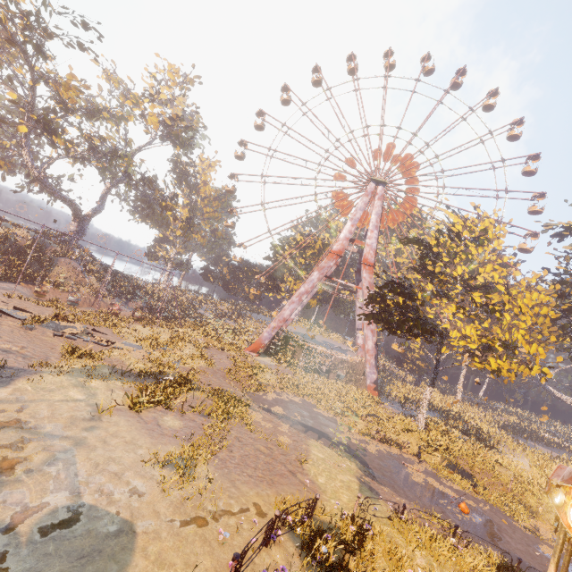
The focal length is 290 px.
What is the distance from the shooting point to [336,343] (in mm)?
75688

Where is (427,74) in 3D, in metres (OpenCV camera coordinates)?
(21.16, -31.57, 42.72)

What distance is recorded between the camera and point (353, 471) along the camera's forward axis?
1464 centimetres

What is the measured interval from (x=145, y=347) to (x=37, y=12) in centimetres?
2697

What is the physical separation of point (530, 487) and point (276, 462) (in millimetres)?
19855

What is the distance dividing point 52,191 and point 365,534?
42654 mm

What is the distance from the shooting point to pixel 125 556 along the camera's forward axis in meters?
6.21

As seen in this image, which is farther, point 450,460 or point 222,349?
point 222,349

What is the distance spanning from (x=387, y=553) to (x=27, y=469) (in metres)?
10.5

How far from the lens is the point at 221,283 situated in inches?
2653

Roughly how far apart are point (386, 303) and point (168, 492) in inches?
857

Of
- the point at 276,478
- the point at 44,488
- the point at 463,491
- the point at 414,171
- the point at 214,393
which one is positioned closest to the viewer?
the point at 44,488

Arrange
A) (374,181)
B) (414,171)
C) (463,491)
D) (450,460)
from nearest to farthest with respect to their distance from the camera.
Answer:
(463,491)
(450,460)
(374,181)
(414,171)

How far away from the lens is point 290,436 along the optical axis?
15.2m

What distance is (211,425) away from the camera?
1291 cm

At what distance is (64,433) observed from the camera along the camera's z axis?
9320 millimetres

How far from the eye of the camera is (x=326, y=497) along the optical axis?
35.8 feet

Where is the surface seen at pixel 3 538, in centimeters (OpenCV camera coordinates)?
(-563, 503, 570)

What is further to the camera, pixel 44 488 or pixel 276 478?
pixel 276 478

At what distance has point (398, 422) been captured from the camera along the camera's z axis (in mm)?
22953

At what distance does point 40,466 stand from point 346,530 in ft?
30.1

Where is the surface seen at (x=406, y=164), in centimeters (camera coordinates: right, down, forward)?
(1681, -1706, 4000)

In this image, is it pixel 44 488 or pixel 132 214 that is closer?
pixel 44 488
